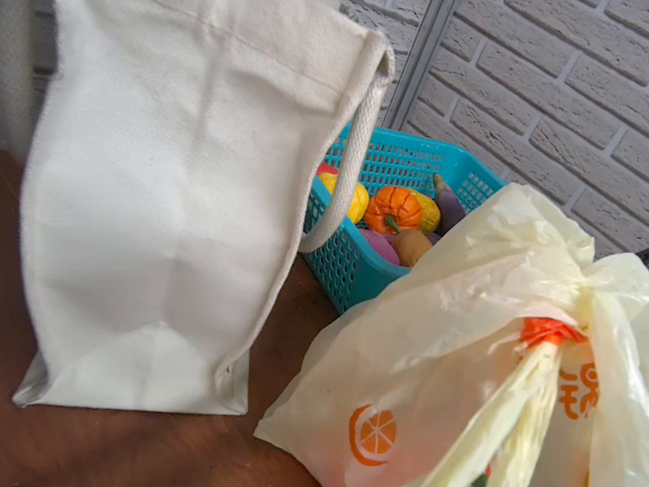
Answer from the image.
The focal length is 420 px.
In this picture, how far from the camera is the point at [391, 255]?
It's 440 millimetres away.
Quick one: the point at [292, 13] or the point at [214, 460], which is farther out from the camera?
the point at [214, 460]
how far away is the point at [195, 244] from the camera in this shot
Roughly 232 millimetres from the viewpoint.
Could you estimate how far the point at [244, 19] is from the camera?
Estimated at 191 millimetres.
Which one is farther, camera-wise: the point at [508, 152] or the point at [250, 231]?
The point at [508, 152] lies farther out.
